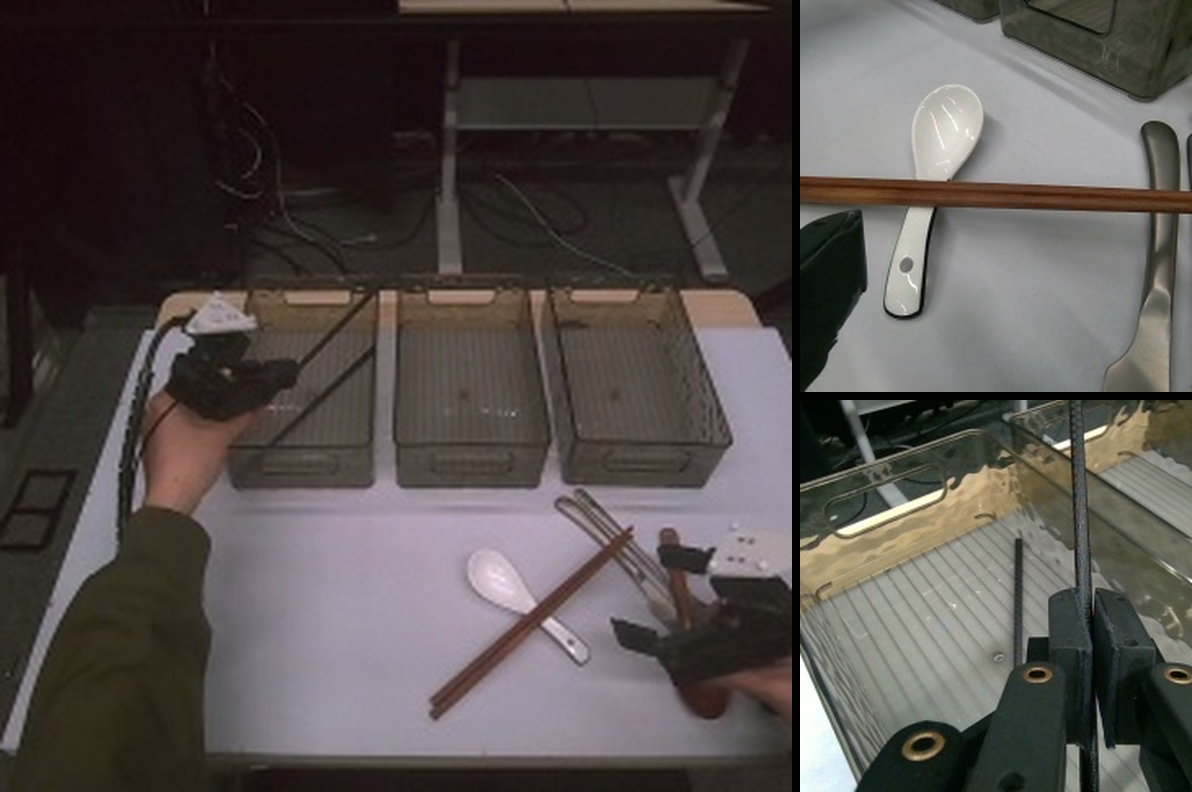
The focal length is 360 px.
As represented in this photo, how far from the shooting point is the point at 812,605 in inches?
10.33

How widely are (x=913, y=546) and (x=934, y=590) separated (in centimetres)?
4.7

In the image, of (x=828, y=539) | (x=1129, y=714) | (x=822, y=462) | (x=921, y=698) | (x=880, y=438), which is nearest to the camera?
(x=1129, y=714)

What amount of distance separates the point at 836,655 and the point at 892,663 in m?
0.031

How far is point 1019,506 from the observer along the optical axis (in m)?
0.269

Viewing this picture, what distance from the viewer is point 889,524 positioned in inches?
10.85

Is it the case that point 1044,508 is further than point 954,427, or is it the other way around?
point 954,427

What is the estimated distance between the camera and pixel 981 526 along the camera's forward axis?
305 mm

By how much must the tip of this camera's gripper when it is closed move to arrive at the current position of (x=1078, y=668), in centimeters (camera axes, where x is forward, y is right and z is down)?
(-3.7, -1.1, 0.8)

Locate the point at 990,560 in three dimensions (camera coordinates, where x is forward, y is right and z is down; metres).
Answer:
(0.279, -0.003, -0.027)

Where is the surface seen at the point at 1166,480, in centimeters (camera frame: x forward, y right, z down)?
(32.9, 16.9, -11.5)

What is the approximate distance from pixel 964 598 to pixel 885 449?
164.7 centimetres

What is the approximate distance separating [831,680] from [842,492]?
133mm

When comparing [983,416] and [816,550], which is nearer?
[816,550]

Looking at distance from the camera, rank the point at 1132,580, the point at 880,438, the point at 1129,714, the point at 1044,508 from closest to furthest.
the point at 1129,714, the point at 1132,580, the point at 1044,508, the point at 880,438

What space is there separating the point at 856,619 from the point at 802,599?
35 mm

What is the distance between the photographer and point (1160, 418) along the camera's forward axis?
33.0 cm

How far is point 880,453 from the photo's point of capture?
1676 millimetres

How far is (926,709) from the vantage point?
0.690 ft

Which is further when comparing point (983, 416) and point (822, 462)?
point (983, 416)

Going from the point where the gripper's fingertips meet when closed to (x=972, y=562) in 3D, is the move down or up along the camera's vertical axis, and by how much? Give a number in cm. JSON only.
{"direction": "up", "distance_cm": 3.3}

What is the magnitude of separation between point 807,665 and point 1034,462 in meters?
0.193

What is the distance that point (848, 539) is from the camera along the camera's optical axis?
267 mm

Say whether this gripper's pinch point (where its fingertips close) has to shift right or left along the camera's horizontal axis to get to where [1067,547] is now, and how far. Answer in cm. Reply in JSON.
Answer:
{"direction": "right", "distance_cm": 2.0}

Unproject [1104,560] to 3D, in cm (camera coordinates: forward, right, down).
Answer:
(20.7, 6.6, -2.1)

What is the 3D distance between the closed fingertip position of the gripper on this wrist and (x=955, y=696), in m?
0.126

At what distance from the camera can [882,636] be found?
0.246 meters
